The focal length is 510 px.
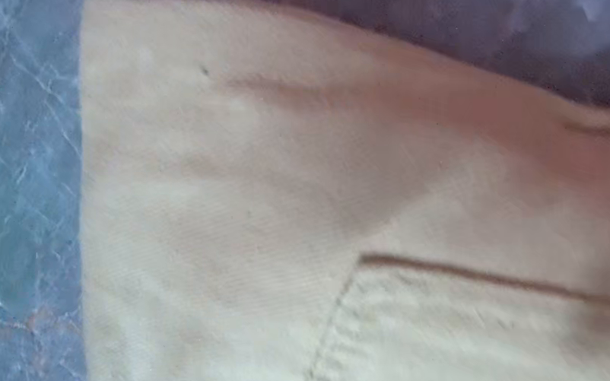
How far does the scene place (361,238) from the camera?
0.430 feet

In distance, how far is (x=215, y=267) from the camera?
15.3 cm

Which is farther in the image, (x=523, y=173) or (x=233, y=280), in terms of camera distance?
(x=233, y=280)

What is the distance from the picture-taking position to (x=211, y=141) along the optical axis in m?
0.147

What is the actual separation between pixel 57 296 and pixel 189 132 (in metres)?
0.118

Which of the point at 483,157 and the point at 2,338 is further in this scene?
the point at 2,338

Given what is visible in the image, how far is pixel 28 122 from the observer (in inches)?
8.62

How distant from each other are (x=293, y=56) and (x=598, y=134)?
77 mm

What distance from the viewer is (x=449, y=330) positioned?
4.90 inches

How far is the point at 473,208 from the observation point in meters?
0.118

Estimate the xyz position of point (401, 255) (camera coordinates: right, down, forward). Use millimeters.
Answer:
(25, 15, 127)

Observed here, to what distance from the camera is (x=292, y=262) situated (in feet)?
0.461

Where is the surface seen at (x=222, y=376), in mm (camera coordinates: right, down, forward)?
(-22, 50, 160)

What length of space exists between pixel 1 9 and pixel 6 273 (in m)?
0.100

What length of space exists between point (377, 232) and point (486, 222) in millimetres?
27

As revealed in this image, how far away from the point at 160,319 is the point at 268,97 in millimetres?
76

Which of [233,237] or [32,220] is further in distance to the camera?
[32,220]

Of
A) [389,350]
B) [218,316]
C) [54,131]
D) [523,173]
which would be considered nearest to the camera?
[523,173]

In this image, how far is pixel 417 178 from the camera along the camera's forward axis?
0.123 metres

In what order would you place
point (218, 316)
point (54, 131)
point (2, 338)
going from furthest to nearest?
point (2, 338), point (54, 131), point (218, 316)

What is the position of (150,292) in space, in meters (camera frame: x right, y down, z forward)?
(-0.044, 0.028, 0.171)

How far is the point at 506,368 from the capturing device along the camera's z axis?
12.1 cm

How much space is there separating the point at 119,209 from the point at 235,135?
0.051 metres
